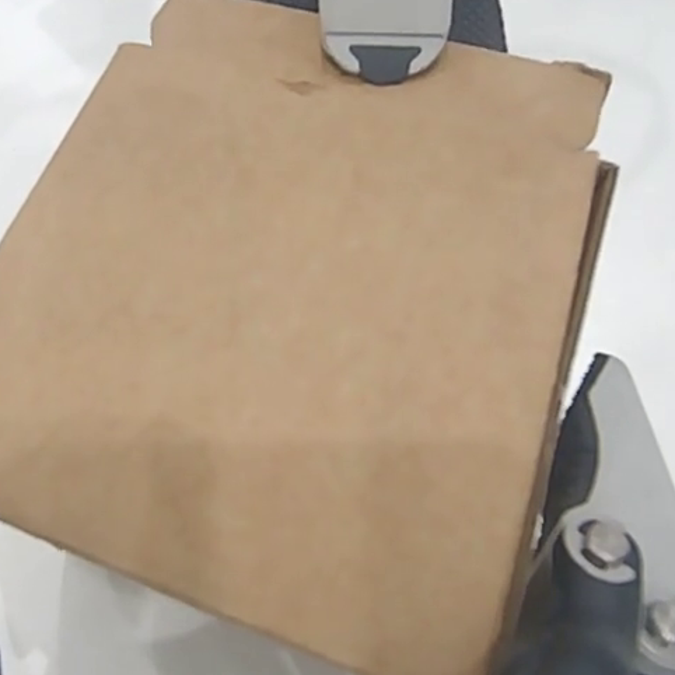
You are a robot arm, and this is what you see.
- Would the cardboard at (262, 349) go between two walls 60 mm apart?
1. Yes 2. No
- 2. No
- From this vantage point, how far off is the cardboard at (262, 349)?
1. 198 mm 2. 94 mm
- 2. 94 mm
